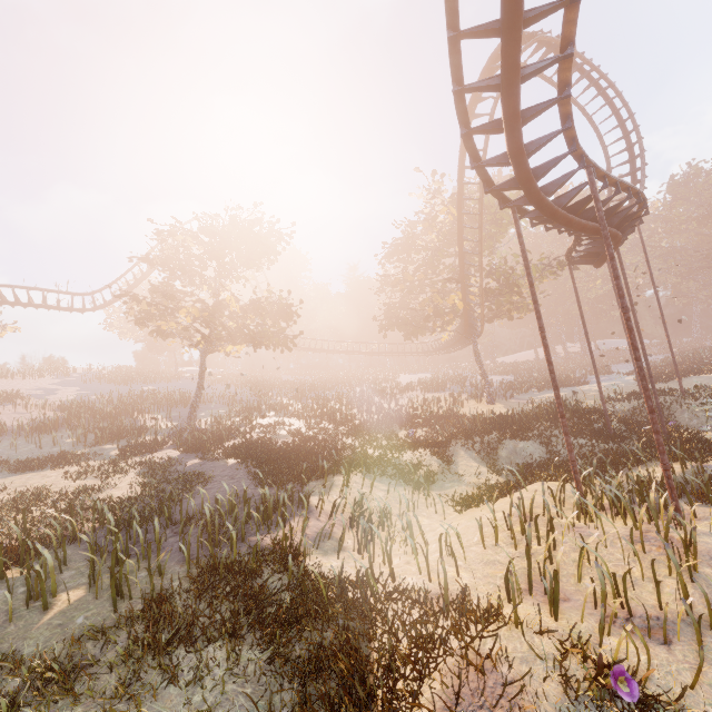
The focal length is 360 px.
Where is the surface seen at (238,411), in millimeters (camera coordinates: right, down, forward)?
(-9571, 4491, 29031)

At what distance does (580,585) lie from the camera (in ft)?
23.2

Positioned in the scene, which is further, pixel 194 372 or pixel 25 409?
pixel 194 372

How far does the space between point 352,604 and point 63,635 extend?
5360 mm

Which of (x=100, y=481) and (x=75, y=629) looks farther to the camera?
(x=100, y=481)

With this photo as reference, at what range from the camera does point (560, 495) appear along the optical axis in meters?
11.0

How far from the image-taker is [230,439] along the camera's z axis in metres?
22.5

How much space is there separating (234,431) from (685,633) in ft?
73.4

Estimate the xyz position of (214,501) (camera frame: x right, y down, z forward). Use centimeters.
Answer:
(-518, 530, 1301)

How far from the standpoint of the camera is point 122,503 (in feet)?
42.7

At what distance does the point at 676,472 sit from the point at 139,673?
16441 mm

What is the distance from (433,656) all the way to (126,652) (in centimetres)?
494

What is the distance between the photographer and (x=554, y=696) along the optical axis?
454 centimetres

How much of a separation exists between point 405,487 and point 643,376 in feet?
31.3

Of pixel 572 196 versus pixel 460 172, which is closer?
pixel 572 196

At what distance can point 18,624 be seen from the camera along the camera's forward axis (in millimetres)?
7008

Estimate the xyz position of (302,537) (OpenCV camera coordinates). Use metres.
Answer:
(-1.36, 4.58, 8.96)

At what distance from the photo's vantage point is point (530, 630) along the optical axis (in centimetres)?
557

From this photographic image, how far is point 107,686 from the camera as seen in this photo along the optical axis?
17.5ft

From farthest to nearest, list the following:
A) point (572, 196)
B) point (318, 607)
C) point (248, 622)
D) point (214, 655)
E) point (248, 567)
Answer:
1. point (572, 196)
2. point (248, 567)
3. point (318, 607)
4. point (248, 622)
5. point (214, 655)

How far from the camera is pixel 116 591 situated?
25.1 ft

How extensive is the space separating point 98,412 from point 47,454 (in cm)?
769

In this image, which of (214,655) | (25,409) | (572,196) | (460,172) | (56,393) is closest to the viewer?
(214,655)
